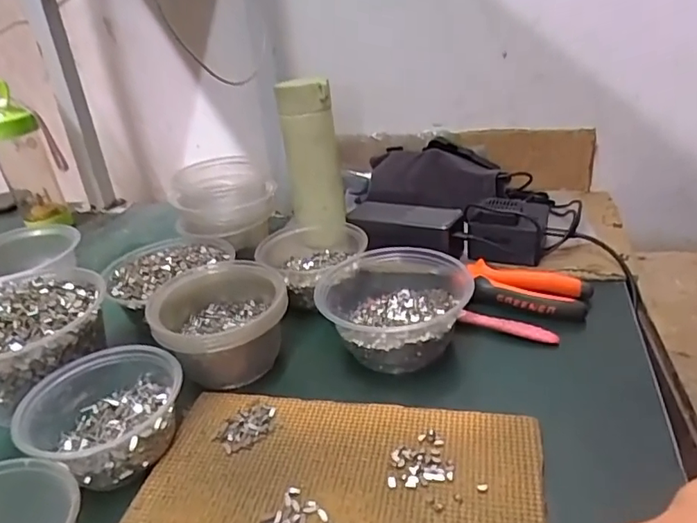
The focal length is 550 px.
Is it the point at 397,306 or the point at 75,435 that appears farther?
the point at 397,306

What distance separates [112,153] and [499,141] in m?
0.602

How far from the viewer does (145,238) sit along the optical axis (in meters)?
0.748

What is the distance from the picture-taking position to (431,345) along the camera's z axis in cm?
45.3

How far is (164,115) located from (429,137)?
16.68 inches

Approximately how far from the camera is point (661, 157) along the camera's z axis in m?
0.707

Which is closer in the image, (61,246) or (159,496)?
(159,496)

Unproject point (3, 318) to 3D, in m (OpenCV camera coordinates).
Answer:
(-0.280, 0.046, 0.446)

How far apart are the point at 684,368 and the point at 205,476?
0.395 meters

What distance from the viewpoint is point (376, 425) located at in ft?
1.326

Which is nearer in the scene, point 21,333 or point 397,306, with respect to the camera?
point 21,333

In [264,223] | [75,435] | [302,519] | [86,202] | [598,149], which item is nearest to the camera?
[302,519]

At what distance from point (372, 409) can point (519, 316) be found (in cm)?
17.6

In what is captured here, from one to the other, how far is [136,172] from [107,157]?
0.178 feet

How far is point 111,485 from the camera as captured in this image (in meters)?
0.382

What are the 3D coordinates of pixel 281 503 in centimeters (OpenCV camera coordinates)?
(-4.3, 15.6, 35.3)

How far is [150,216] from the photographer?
827 mm

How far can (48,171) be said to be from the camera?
0.784 m

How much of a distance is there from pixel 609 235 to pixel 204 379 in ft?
1.586

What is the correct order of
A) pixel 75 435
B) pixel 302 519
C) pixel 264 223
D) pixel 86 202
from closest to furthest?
pixel 302 519, pixel 75 435, pixel 264 223, pixel 86 202

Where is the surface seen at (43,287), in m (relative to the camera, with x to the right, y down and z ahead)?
(-0.267, 0.023, 0.482)

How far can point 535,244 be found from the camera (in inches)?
22.09

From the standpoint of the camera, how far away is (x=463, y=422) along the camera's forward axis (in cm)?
39.3
